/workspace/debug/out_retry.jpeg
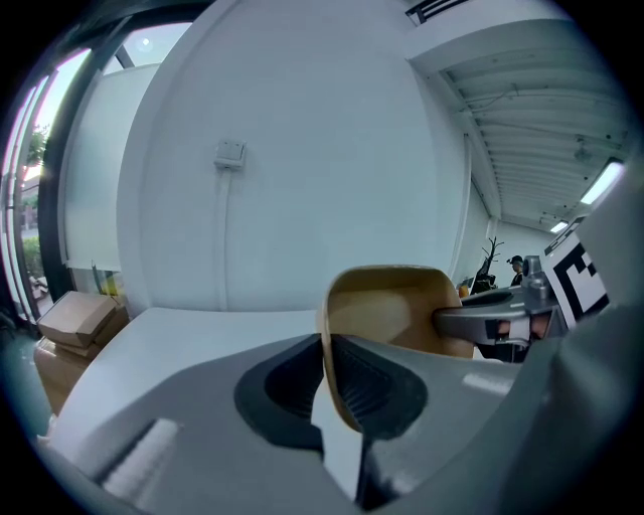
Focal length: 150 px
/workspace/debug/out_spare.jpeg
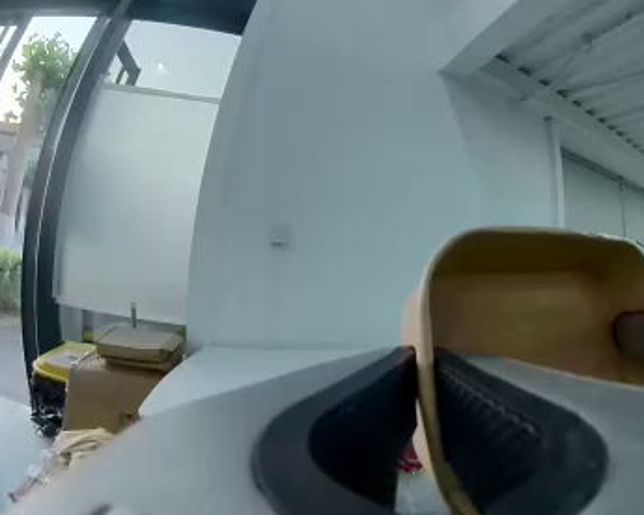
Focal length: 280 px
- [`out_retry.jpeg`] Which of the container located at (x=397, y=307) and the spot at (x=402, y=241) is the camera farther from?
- the spot at (x=402, y=241)
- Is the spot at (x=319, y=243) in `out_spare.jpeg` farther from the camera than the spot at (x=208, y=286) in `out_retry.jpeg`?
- yes
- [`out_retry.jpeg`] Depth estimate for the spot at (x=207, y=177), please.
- 13 inches
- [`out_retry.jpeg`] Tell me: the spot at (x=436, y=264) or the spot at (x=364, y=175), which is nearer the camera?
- the spot at (x=364, y=175)
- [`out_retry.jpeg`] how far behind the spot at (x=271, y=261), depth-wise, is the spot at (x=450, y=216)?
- 23 inches
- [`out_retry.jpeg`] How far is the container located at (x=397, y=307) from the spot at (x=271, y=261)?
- 17 inches
